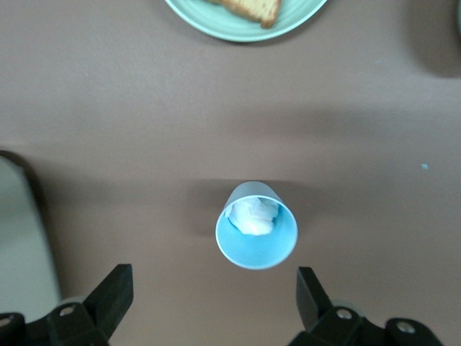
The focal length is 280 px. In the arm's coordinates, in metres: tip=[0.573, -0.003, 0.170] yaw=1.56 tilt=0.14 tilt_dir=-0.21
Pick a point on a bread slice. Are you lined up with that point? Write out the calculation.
Bread slice: at (263, 11)
Spot straight below the gripper: (228, 192)
Error right in the picture: about 0.041 m
Error up in the picture: about 0.193 m
Picture right, in the arm's axes = (cos(yaw), sin(yaw)) = (cos(1.56), sin(1.56)) = (0.011, 1.000)
Picture up, in the arm's axes = (-sin(yaw), cos(yaw)) = (-1.000, 0.011)
Move = error right * picture right + error up * picture up = 0.041 * (0.011, 1.000) + 0.193 * (-1.000, 0.011) = (-0.193, 0.043) m
Target = tip + move = (0.573, -0.003) + (-0.193, 0.043) = (0.380, 0.040) m
Distance to move = sqrt((-0.193)^2 + 0.043^2) = 0.198 m
Lined up (within 0.02 m)? 0.198 >= 0.02, so no
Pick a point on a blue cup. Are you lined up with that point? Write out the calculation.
Blue cup: at (256, 252)
Spot straight below the gripper: (228, 192)
Error right in the picture: about 0.032 m
Error up in the picture: about -0.048 m
Picture right, in the arm's axes = (cos(yaw), sin(yaw)) = (cos(1.56), sin(1.56)) = (0.011, 1.000)
Picture up, in the arm's axes = (-sin(yaw), cos(yaw)) = (-1.000, 0.011)
Move = error right * picture right + error up * picture up = 0.032 * (0.011, 1.000) + (-0.048) * (-1.000, 0.011) = (0.048, 0.031) m
Target = tip + move = (0.573, -0.003) + (0.048, 0.031) = (0.621, 0.028) m
Distance to move = sqrt(0.048^2 + 0.031^2) = 0.057 m
Lined up (within 0.02 m)? 0.057 >= 0.02, so no
